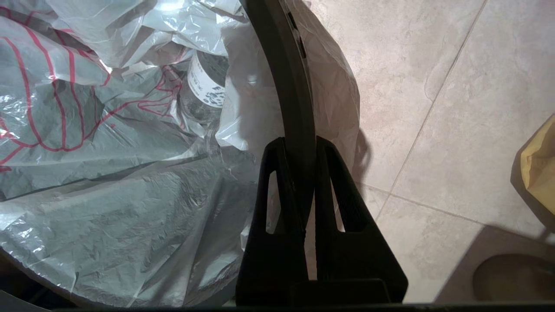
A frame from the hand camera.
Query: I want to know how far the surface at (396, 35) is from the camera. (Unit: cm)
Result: The surface at (396, 35) sits about 38.5 cm away.
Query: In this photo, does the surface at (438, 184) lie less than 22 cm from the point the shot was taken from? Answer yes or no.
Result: no
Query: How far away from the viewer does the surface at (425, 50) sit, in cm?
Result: The depth is 38.9 cm.
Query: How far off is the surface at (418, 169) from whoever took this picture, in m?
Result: The depth is 0.446 m.
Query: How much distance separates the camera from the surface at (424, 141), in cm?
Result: Roughly 43.1 cm from the viewpoint.
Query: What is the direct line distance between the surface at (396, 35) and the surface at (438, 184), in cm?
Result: It comes to 24.5 cm.
